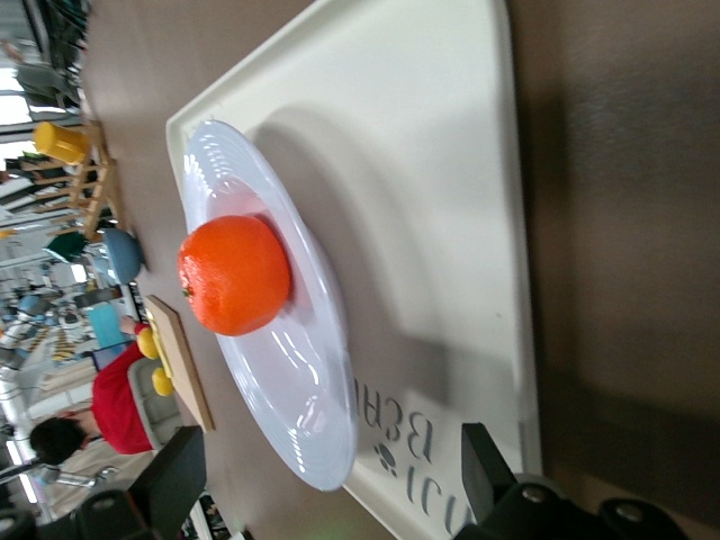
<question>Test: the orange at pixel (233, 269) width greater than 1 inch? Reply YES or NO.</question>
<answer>YES</answer>
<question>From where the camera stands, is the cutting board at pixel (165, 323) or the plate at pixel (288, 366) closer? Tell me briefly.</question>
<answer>The plate, it seems.</answer>
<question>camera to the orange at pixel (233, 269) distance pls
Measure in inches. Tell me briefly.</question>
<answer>Roughly 9.1 inches from the viewpoint.</answer>
